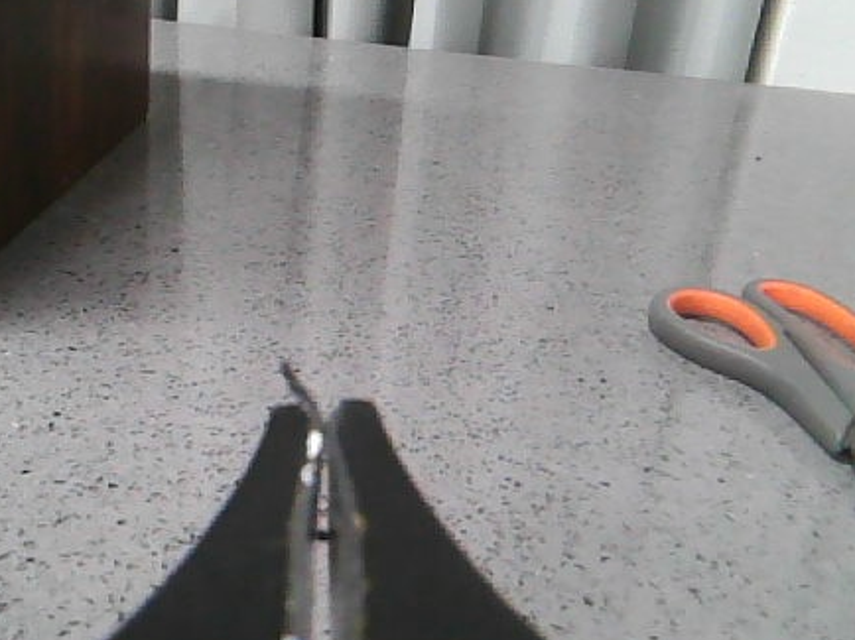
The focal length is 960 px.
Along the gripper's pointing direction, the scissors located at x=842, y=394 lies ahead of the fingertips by 0.165 m.
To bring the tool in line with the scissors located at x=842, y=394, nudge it right.
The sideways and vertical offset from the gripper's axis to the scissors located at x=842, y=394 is 0.163 m to the right and 0.092 m down.
